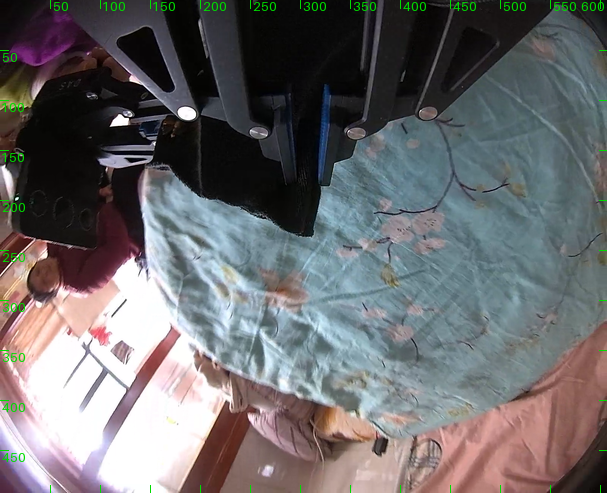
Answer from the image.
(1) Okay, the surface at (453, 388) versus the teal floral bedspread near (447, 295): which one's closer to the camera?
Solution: the teal floral bedspread near (447, 295)
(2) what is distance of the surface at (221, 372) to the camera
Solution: 1.143 m
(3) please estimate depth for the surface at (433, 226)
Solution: 0.174 m
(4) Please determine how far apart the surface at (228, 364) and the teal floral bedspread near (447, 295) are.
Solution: 0.396 m
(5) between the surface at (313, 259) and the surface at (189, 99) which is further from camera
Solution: the surface at (313, 259)
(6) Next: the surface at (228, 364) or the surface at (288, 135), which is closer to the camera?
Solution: the surface at (288, 135)
